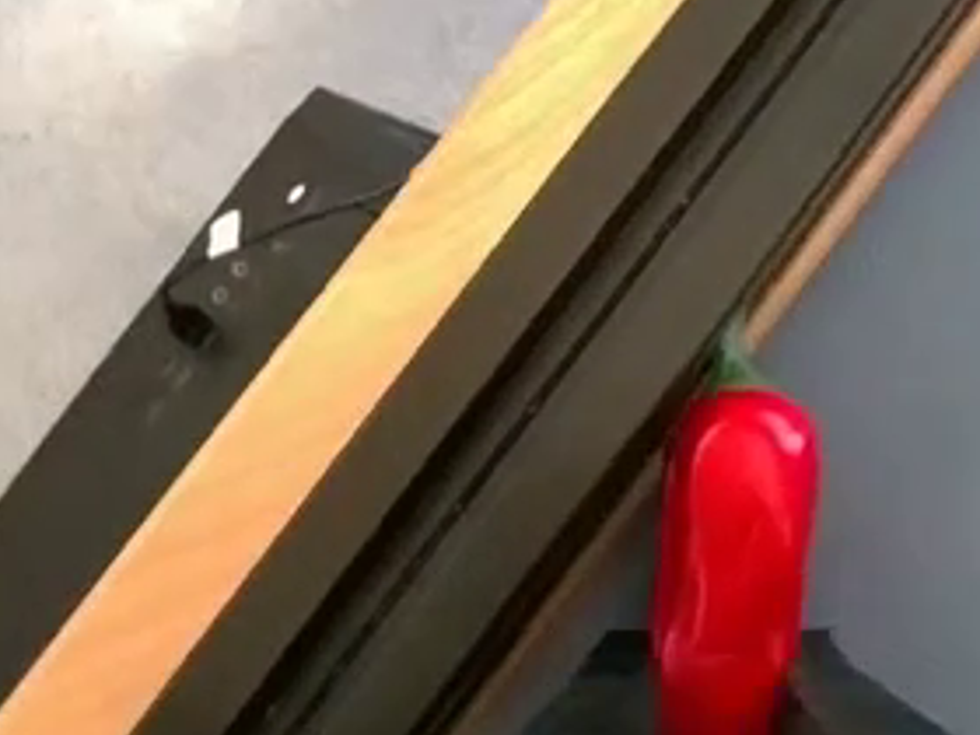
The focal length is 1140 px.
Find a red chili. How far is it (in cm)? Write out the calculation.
Location: (740, 446)
Endpoints: (653, 657), (789, 671)
Size in pixels = √((789 − 653)² + (671 − 657)²) = 137 px
Real size ≈ 1.0 cm
Distance from the camera = focal length × real size / size in pixels = 1140 × 1.0 / 137 = 8.3 cm
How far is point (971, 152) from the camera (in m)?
0.104
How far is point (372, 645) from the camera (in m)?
0.088
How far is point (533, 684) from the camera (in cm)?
10.0
